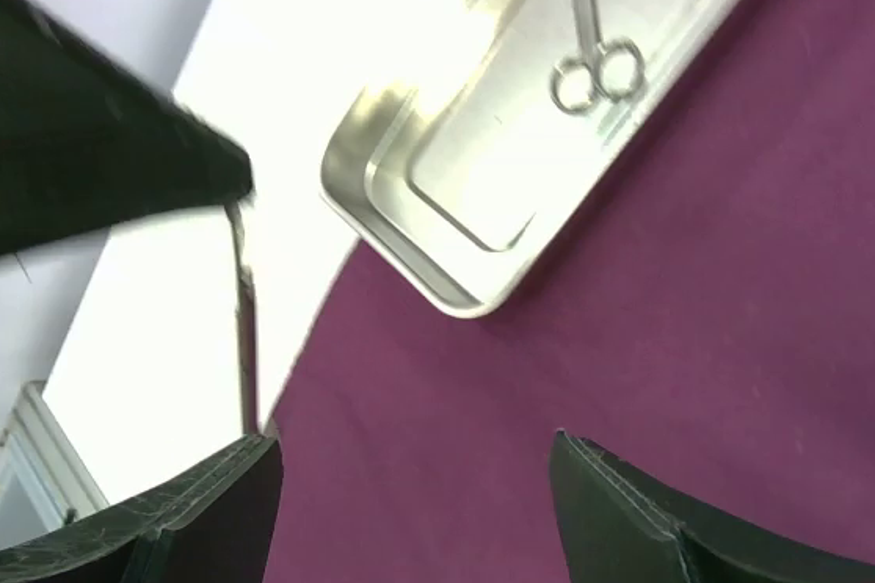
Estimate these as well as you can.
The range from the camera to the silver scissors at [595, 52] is 325 millimeters.
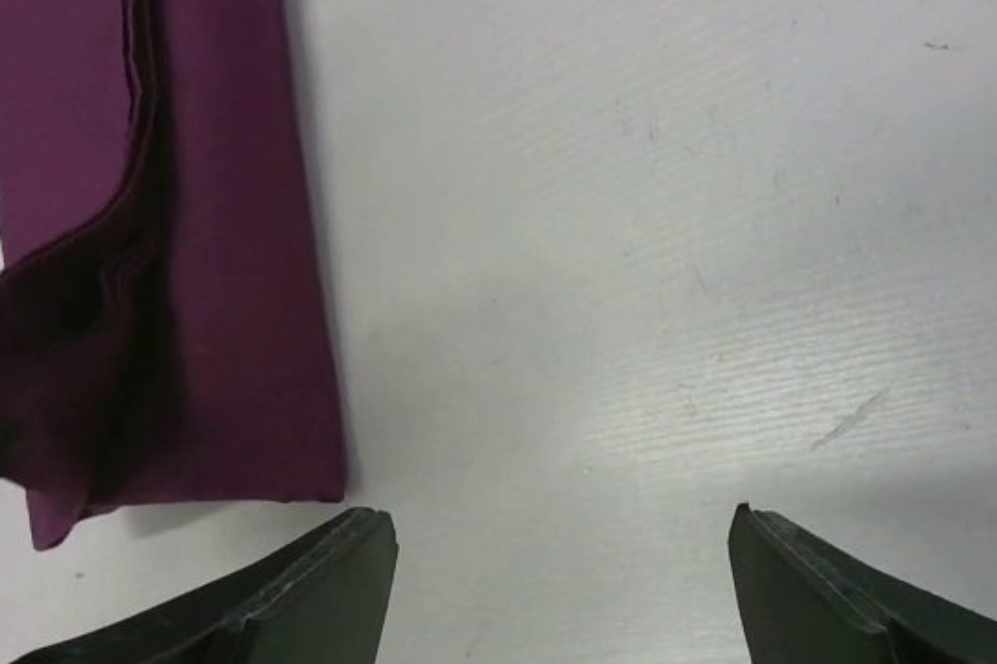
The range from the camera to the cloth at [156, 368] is 309 millimeters.
